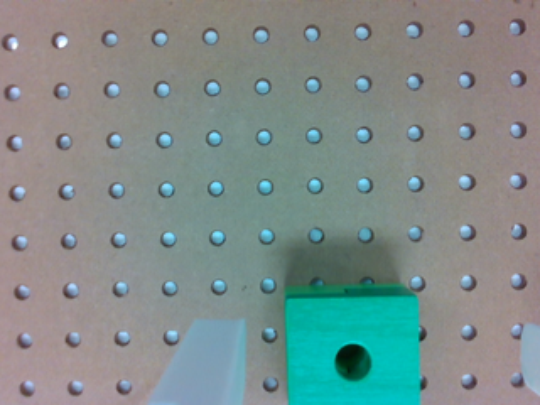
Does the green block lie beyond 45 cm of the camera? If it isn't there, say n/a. No.
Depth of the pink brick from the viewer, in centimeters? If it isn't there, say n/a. n/a
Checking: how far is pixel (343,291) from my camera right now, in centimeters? Roughly 24.9 cm from the viewpoint.
